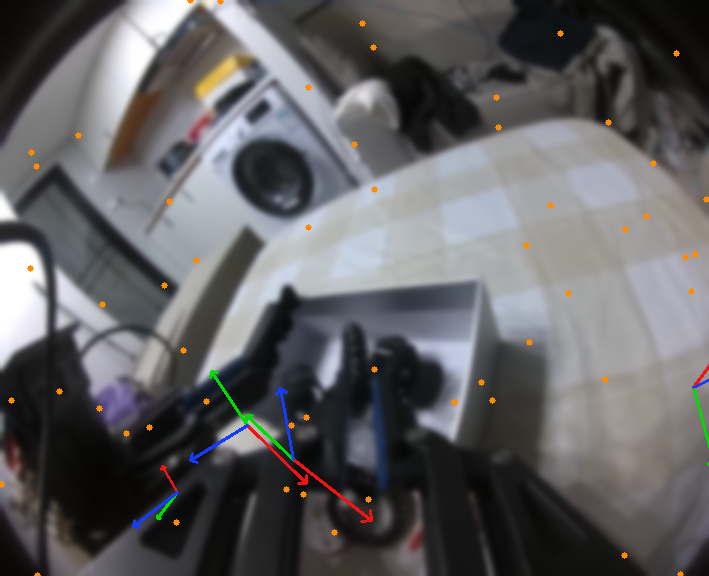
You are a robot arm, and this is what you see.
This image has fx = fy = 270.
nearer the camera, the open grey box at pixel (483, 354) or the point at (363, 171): The open grey box at pixel (483, 354)
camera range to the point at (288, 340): 250 mm
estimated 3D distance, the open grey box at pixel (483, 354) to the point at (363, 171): 1300 mm
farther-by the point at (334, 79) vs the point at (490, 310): 795 mm
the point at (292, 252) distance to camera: 448 mm
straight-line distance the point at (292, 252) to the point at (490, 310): 376 mm
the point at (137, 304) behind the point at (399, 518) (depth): 1589 mm
